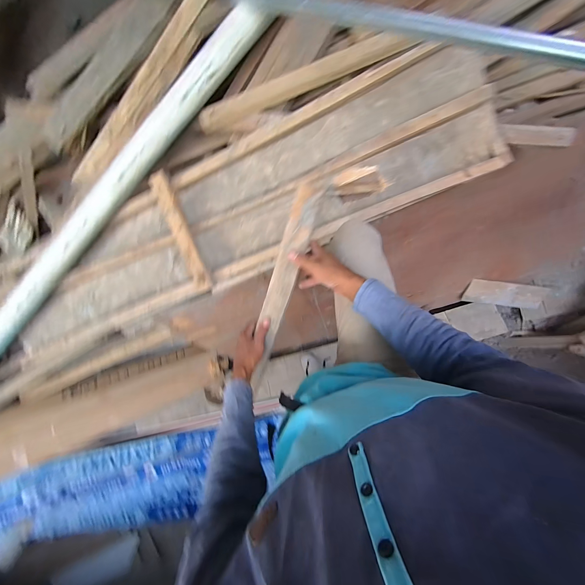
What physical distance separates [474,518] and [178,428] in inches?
73.95

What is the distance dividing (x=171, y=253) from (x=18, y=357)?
0.983m

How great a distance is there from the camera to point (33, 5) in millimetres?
880

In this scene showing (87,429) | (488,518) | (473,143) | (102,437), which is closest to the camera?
(488,518)

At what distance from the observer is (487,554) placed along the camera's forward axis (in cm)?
14.3

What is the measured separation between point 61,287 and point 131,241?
0.356 meters

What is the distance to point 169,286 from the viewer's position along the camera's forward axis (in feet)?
3.260

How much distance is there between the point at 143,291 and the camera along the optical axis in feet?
3.373

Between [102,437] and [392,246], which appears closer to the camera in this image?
[392,246]

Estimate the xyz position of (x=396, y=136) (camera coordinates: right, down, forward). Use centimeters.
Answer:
(31.0, -46.4, 76.2)

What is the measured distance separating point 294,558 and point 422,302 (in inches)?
57.83

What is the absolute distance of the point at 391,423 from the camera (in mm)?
254

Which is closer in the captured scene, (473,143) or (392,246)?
(473,143)

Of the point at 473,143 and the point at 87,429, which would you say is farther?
the point at 87,429

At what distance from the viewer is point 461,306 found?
1480mm

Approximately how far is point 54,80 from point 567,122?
6.717 feet

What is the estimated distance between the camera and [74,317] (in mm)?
1100

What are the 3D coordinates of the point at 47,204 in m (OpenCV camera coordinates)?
(-1.042, -0.374, 1.088)

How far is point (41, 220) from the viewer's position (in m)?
1.161

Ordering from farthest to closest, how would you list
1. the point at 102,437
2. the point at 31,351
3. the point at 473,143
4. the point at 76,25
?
the point at 102,437
the point at 31,351
the point at 76,25
the point at 473,143

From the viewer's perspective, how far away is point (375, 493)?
0.658ft

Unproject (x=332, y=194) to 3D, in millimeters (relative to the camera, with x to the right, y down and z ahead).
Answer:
(128, -318, 829)

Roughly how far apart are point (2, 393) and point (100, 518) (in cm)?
141.3
